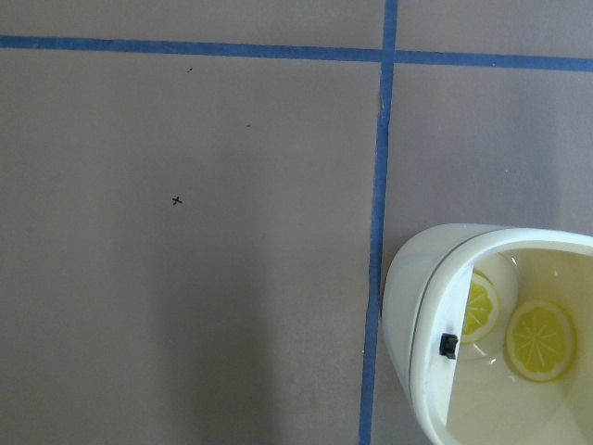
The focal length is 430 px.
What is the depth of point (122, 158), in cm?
35.5
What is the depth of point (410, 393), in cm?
23.0
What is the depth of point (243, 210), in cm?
35.6
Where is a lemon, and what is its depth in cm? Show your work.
Position in the image: (540, 331)
Edges: (531, 380), (550, 302)
Apparent size = √((550 − 531)² + (380 − 302)²) = 80 px
Physical size ≈ 6.0 cm
Depth = focal length × physical size / apparent size = 430 × 6.0 / 80 = 32.2 cm
